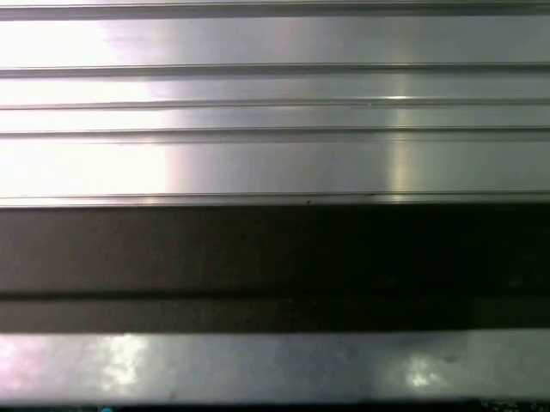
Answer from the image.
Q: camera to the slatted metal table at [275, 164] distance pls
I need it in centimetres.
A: Maybe 22.1 cm.
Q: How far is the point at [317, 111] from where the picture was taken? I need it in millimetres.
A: It's roughly 214 mm from the lens.
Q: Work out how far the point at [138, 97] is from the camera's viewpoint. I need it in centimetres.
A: The point at [138, 97] sits about 20.8 cm away.
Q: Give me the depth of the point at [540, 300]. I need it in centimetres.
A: It's 18.5 cm away.
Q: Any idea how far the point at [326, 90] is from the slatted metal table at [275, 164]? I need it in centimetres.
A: I get 5.6 cm.
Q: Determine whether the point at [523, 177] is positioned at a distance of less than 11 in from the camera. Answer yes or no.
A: yes
